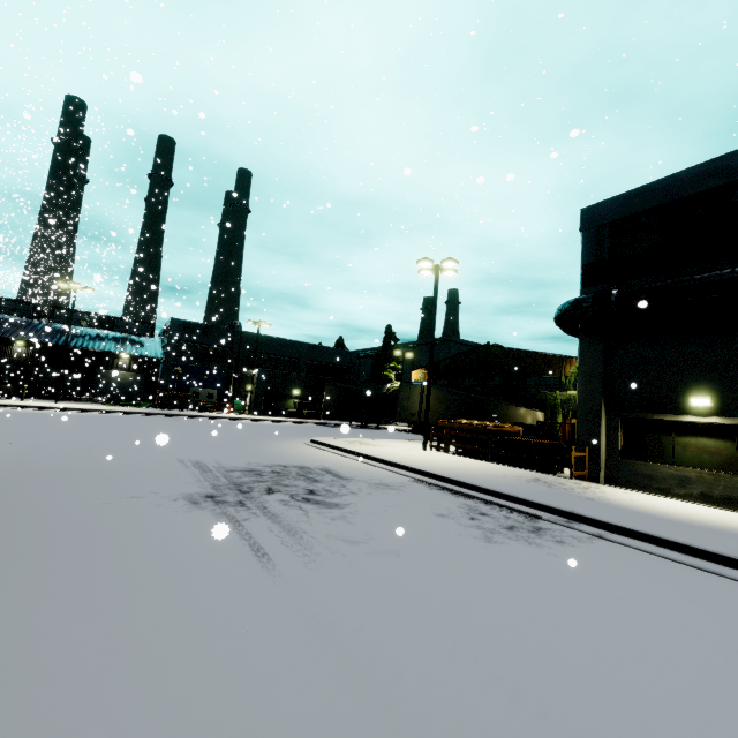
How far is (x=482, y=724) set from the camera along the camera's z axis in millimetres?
2631

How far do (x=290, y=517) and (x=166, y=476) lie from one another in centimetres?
434

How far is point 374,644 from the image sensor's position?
341cm

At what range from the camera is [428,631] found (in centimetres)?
369

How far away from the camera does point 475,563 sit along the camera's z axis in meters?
5.55

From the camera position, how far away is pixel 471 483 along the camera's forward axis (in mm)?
10641

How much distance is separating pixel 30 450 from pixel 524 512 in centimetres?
1419

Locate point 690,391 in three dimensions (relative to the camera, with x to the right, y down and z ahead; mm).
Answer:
(10328, 723, 11867)

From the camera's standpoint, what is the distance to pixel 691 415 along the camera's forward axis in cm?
1177

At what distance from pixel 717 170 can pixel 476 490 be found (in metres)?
12.8

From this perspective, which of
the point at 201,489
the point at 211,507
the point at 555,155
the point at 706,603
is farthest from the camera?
the point at 201,489

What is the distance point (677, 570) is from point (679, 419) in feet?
26.3

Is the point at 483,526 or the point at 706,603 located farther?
the point at 483,526

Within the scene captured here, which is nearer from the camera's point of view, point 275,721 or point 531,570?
point 275,721

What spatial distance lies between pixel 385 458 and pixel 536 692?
37.1 feet

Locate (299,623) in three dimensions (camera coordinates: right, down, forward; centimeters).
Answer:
(-69, 250, 363)

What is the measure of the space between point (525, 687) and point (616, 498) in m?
9.28

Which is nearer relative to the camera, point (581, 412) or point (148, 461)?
point (148, 461)

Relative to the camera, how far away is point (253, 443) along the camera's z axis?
17672mm

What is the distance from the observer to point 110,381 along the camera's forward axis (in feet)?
146

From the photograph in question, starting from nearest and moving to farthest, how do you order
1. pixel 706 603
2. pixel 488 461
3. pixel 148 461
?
pixel 706 603, pixel 148 461, pixel 488 461

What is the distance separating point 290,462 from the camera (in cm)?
1302

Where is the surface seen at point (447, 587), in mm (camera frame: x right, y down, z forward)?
(1003, 2776, 4688)
